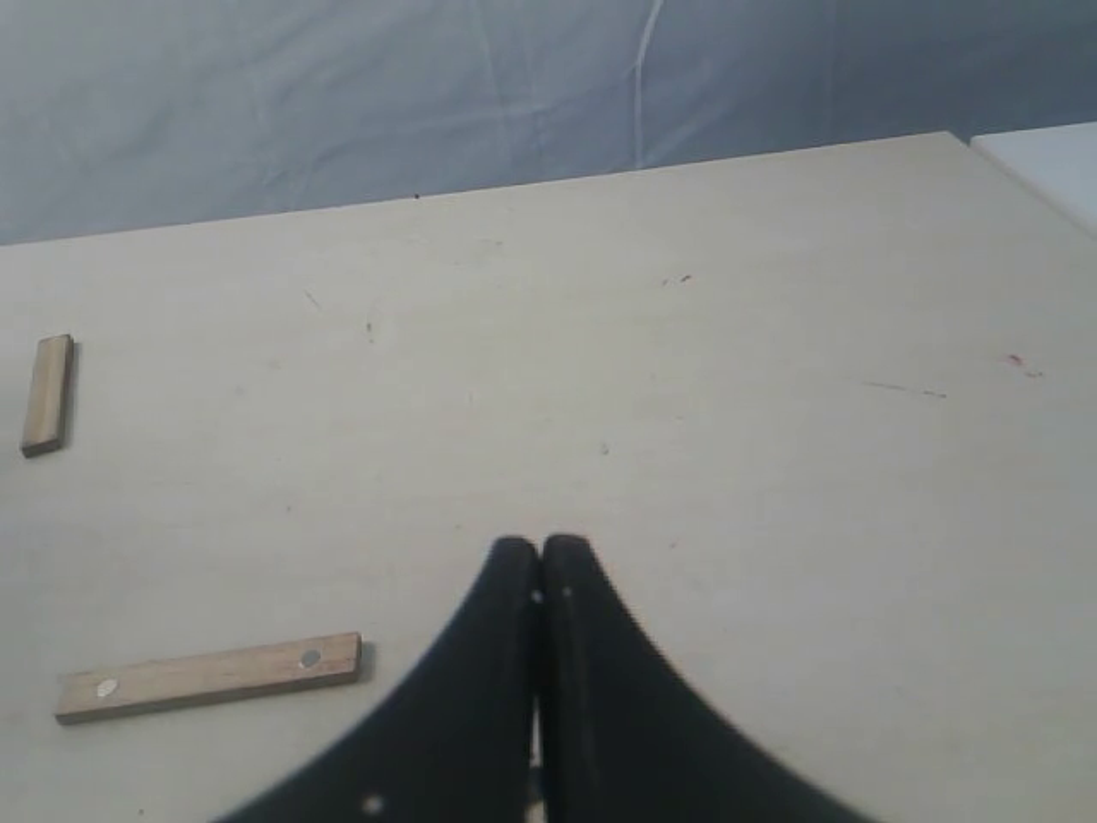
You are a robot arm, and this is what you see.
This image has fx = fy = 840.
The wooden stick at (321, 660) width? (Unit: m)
0.019 metres
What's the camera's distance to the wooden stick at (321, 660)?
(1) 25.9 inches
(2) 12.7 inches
(2)
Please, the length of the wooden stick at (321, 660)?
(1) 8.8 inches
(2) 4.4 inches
(2)
